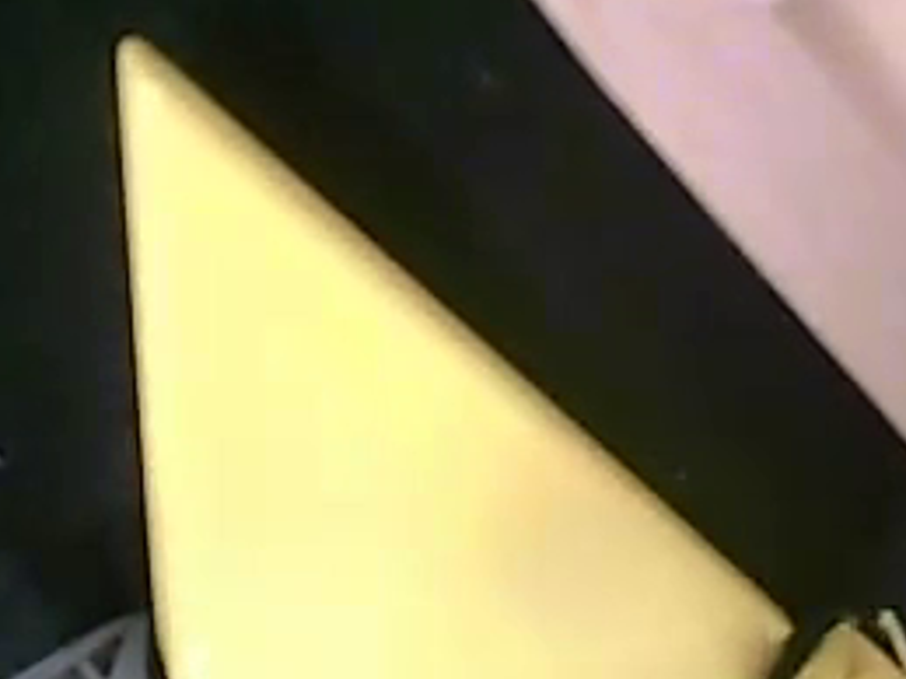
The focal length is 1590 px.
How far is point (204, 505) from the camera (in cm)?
10.6
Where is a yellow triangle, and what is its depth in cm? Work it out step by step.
Pixel: (456, 656)
Opposite edges: (157, 620), (747, 581)
Span in pixels = √((747 - 157)² + (620 - 581)²) = 591 px
Actual span ≈ 4.2 cm
Distance from the camera = focal length × actual span / span in pixels = 1590 × 4.2 / 591 = 11.3 cm
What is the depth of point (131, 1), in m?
0.093
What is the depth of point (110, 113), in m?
0.097
